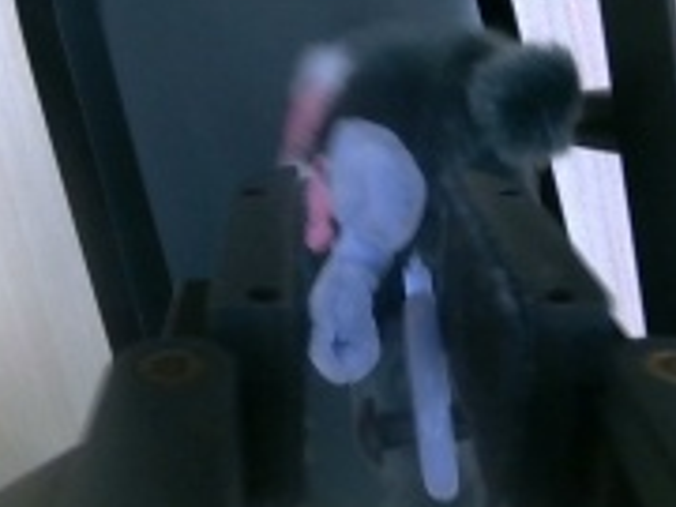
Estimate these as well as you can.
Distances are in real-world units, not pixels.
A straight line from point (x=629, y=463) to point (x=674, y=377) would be 10mm long.
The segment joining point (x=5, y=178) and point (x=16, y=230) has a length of 20mm.
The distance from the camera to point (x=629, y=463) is 65mm.
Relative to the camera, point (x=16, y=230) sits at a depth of 297mm.
